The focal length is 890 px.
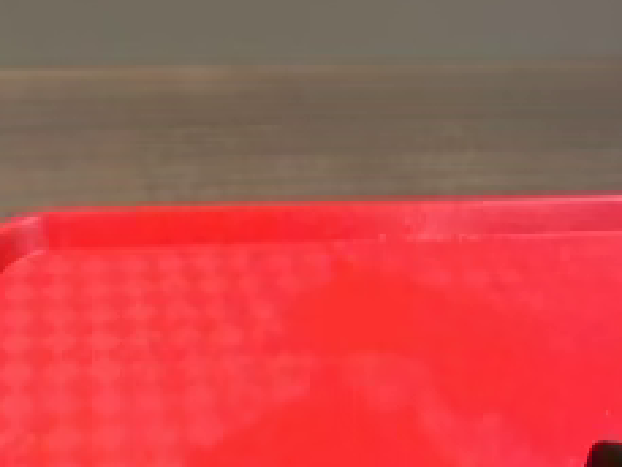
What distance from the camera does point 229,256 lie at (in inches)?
16.59

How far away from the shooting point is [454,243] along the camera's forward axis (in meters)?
0.456

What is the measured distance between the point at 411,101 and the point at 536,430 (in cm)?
29.1

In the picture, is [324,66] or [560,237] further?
[324,66]

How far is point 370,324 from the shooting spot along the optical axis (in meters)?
0.393

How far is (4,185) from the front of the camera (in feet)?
1.481

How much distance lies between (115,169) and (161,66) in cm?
14.6

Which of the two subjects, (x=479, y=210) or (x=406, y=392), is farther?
(x=479, y=210)

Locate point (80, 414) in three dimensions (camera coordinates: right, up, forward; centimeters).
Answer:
(-8.7, -6.8, 32.5)

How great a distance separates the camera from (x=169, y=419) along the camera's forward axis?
0.330m

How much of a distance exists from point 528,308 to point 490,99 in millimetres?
232

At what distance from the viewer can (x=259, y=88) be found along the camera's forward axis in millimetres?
590

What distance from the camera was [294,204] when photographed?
1.446ft

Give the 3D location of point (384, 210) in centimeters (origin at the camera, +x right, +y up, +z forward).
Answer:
(3.4, 1.2, 45.2)

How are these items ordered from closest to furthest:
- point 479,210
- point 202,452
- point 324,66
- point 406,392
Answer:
point 202,452
point 406,392
point 479,210
point 324,66

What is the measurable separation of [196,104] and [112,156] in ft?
0.284

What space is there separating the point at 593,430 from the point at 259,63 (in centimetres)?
35.7

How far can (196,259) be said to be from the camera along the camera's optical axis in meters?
0.416

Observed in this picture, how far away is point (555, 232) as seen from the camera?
0.476 meters

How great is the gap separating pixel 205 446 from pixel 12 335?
9.7 centimetres

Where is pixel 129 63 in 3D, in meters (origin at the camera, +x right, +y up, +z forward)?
(-0.127, 0.119, 0.603)

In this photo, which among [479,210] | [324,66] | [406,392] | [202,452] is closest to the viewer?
[202,452]
